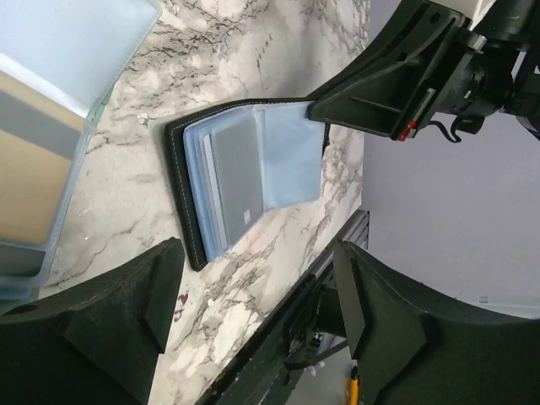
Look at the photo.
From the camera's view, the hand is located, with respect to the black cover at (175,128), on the right.
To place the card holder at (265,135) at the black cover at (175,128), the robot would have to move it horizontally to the left in the image.
